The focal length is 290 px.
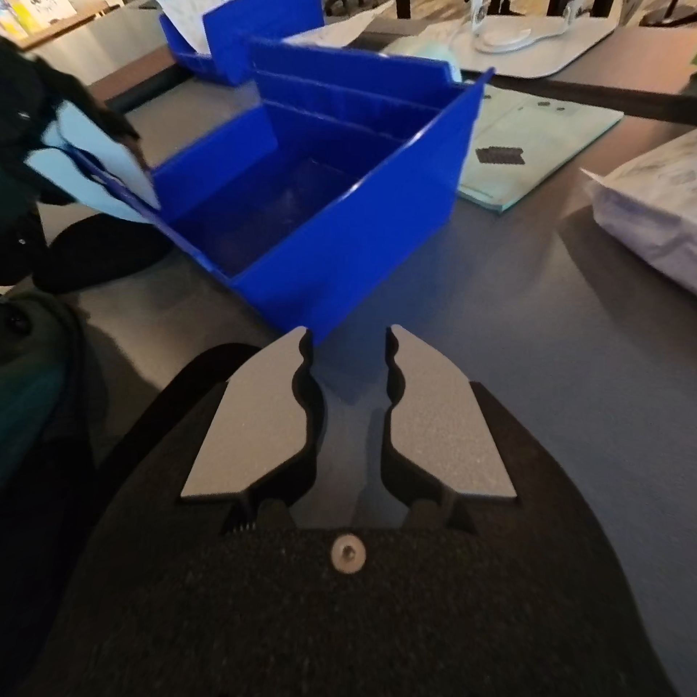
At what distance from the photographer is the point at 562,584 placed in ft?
0.161

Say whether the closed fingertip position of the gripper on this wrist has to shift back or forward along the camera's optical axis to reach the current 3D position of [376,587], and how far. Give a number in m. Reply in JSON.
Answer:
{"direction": "back", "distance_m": 0.099}

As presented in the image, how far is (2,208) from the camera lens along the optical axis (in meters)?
0.311

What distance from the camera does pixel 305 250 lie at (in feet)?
0.516

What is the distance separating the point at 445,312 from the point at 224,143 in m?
0.330

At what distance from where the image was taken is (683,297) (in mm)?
187

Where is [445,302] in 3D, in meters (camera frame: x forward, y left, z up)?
(0.225, -0.074, 0.035)

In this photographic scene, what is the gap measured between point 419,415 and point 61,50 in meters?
1.760

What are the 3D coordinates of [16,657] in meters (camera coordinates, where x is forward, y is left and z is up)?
(0.155, 0.176, -0.164)

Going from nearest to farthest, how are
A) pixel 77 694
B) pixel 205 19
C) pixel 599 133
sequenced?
pixel 77 694 → pixel 599 133 → pixel 205 19

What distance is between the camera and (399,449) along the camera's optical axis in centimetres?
7.2

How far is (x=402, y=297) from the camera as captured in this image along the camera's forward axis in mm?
236

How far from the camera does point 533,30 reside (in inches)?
16.18

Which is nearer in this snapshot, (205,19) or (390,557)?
(390,557)

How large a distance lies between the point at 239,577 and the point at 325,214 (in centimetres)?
14.8

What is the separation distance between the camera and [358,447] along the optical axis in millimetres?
185

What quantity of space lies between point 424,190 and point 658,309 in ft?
0.554

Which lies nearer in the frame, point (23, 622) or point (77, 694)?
point (77, 694)

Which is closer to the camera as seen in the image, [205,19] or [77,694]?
[77,694]

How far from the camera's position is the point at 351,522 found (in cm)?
16.5

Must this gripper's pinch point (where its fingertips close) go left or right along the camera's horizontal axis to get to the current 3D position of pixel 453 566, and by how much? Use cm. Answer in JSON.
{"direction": "right", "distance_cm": 1.7}

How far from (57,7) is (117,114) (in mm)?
2994

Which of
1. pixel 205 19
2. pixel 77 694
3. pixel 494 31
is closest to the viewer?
pixel 77 694

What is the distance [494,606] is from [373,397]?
0.511 feet

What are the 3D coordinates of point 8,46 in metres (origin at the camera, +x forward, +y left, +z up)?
(0.223, 0.260, 0.231)

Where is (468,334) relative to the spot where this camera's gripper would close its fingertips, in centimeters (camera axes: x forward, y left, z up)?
(6.3, -8.4, 0.1)

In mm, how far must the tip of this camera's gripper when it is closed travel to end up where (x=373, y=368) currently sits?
73
